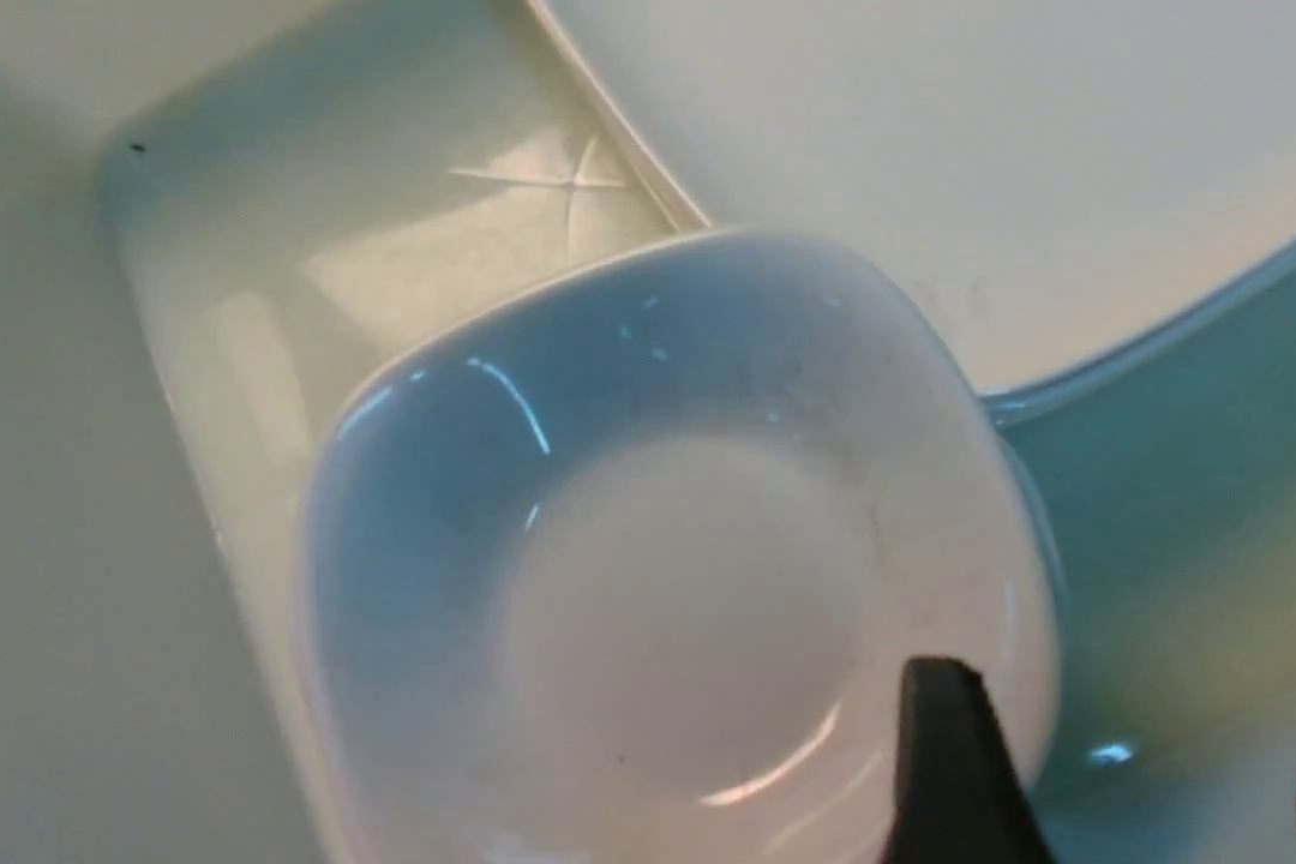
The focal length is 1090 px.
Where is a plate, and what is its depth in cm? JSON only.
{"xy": [665, 511], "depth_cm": 21.9}
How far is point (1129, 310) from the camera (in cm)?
23.8
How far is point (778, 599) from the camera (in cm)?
20.7
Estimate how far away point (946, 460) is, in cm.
18.2
